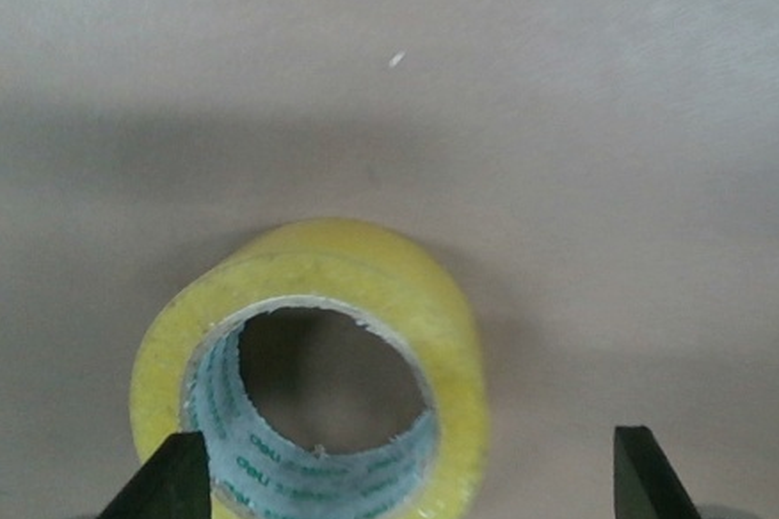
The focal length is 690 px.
In the plane normal to the approach direction, the tool must move to align with the yellow tape roll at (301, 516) by thirty-seven millimetres left and forty-six millimetres down.
The fingertips would draw even with the yellow tape roll after a forward move of forty-two millimetres.
